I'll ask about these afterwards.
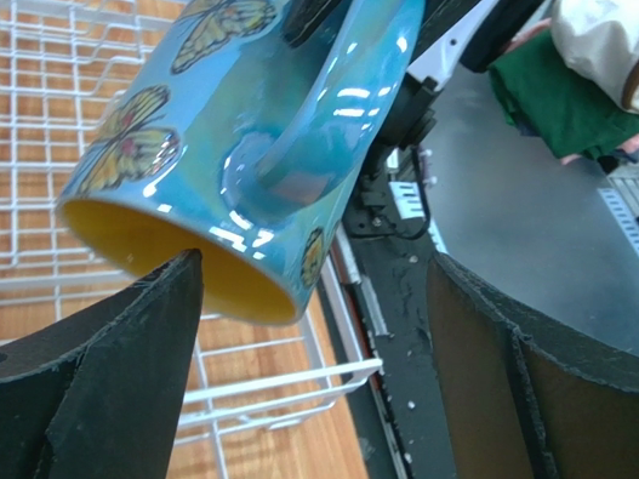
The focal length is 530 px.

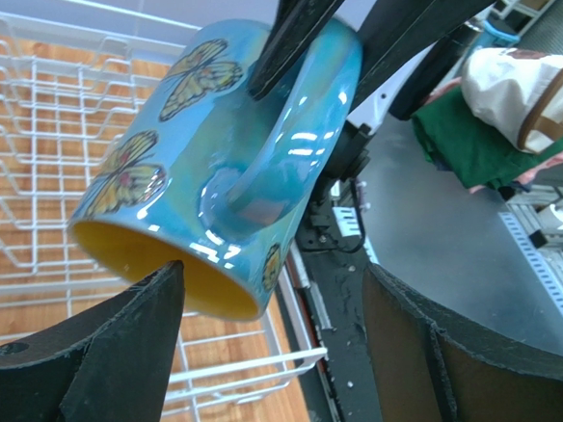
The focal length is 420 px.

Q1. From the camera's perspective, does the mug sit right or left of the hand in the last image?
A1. left

